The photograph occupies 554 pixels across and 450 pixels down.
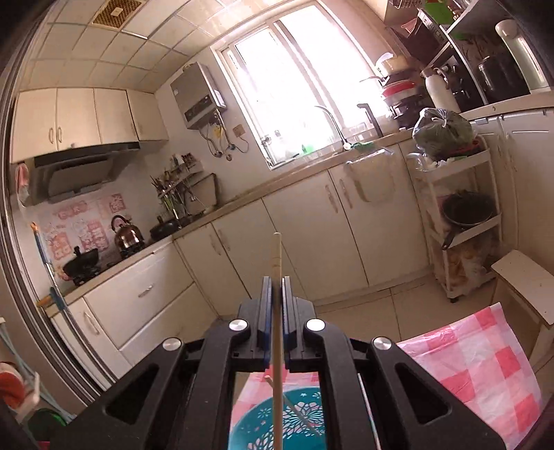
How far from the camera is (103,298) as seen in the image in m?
0.790

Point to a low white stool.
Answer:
(523, 284)

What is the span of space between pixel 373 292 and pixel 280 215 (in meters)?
0.676

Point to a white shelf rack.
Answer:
[475, 231]

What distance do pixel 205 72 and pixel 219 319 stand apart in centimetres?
200.1

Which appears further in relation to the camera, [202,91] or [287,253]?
[202,91]

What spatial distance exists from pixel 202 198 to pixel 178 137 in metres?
0.661

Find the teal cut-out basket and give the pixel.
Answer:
[263,426]

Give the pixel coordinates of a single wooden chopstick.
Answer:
[276, 256]

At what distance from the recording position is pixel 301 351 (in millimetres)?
68

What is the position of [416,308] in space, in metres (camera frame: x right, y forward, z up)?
(0.671, 0.815, -0.368)

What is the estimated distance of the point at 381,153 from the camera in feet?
2.385

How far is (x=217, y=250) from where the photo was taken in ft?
4.240

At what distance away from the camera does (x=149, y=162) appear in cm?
178.1

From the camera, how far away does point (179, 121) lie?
64.51 inches

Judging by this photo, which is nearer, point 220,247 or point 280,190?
point 280,190

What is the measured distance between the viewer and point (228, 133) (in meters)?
1.567

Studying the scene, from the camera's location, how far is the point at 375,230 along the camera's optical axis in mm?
965

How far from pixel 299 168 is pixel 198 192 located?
875 mm

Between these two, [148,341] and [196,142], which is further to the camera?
[196,142]

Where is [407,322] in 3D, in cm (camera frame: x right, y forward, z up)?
(59.5, 77.9, -41.6)
